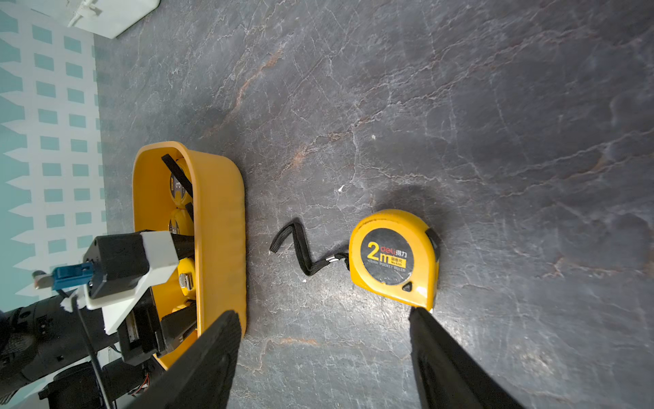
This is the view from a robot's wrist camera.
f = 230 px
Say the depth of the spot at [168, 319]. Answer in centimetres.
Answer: ~22.2 cm
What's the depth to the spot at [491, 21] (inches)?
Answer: ~5.3 in
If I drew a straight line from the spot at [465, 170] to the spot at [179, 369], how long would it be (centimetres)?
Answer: ~16.6 cm
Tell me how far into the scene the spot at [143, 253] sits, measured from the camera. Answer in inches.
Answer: ~6.7 in
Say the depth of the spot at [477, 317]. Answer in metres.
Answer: ~0.147 m
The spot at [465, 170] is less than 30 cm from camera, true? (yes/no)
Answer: yes
